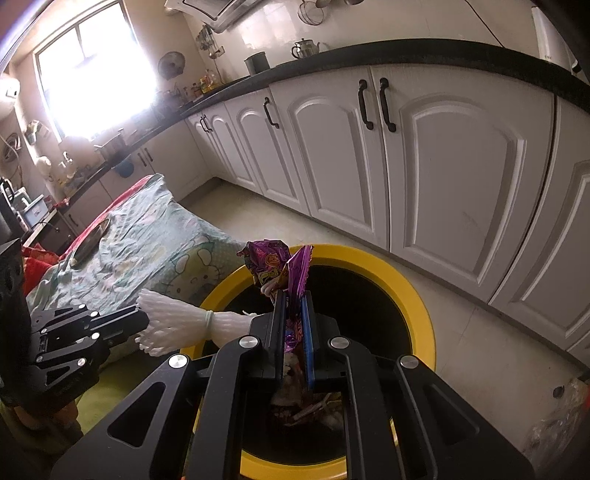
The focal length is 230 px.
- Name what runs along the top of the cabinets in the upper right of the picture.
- It is a dark countertop.
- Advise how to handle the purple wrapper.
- Pinch it gently between the jaws and keep it over the opening before letting go.
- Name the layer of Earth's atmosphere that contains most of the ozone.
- The stratosphere
- In terms of distance from the camera, does the spot at (321, 241) exceed the wrapper @ (275, 264)? Reply YES or NO.
- YES
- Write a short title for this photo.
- Robot gripper at work in a kitchen
